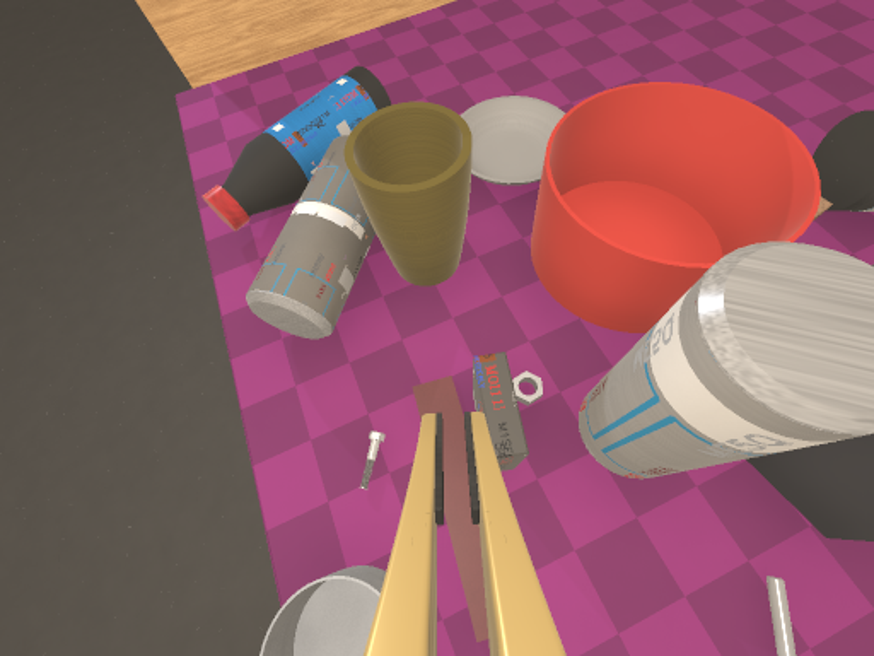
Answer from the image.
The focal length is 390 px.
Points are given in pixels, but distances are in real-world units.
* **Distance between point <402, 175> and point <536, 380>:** 147 millimetres
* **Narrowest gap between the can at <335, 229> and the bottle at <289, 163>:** 5 millimetres
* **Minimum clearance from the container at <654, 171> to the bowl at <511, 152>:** 7 millimetres
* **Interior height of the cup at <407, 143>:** 88 millimetres
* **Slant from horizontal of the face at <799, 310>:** 0 degrees
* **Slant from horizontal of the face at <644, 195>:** 0 degrees
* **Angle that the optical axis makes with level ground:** 64 degrees
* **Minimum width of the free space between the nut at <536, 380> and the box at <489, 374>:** 8 millimetres
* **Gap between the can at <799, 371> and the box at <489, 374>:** 39 millimetres
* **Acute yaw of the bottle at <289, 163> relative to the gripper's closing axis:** 47 degrees
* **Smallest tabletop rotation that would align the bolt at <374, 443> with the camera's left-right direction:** 79 degrees
